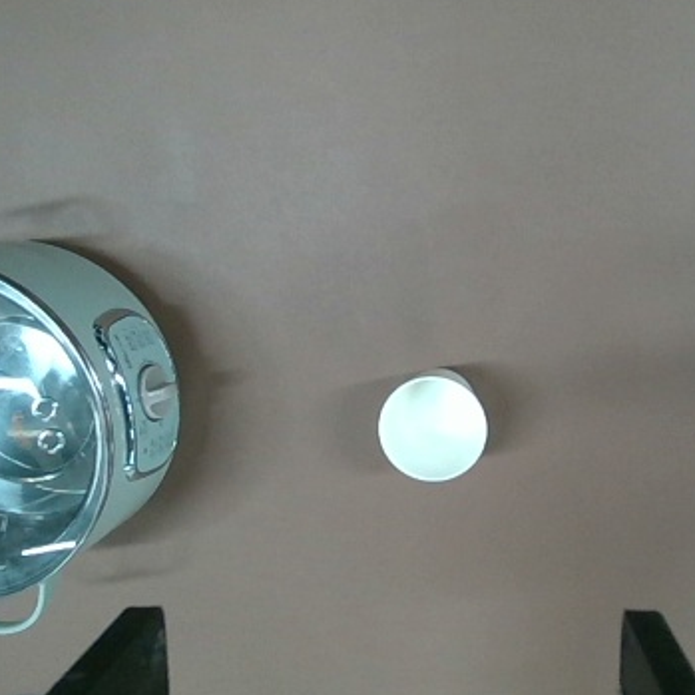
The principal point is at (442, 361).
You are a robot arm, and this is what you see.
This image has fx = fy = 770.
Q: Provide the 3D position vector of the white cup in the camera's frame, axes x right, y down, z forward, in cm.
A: (-0.7, 4.8, 55.7)
